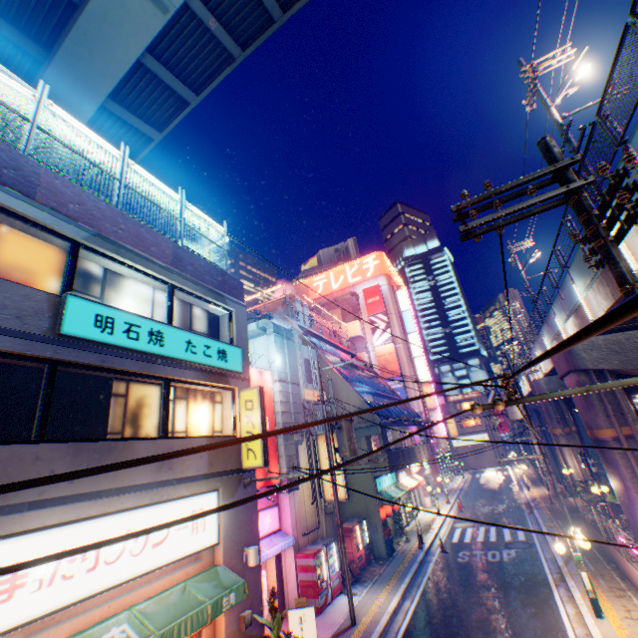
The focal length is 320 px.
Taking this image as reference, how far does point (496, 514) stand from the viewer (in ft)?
79.3

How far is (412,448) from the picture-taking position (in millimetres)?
25922

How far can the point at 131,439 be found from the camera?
745 cm

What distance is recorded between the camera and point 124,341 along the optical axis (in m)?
7.80

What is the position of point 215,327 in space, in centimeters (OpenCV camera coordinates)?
(-388, 32, 1198)

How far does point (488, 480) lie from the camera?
40281 mm

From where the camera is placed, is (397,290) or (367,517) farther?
(397,290)

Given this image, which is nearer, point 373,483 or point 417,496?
point 373,483

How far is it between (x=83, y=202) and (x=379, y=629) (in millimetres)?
16171

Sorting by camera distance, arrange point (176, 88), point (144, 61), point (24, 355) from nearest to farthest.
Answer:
point (24, 355)
point (144, 61)
point (176, 88)

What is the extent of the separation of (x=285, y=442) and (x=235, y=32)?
1962 centimetres

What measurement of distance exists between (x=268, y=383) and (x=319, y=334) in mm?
16717

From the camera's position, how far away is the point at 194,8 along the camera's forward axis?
45.6 feet

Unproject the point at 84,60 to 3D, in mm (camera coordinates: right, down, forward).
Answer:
(-10303, -11353, 14000)

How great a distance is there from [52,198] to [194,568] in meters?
9.58

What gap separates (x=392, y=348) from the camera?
42438 mm

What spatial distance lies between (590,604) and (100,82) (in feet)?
91.5

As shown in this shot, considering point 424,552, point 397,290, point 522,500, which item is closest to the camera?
point 424,552

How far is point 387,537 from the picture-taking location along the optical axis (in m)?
18.7

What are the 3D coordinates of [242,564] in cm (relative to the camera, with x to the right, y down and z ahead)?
(-216, 697, 905)

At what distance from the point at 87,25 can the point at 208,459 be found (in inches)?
691

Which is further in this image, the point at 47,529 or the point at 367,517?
the point at 367,517

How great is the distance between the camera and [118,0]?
1242 cm
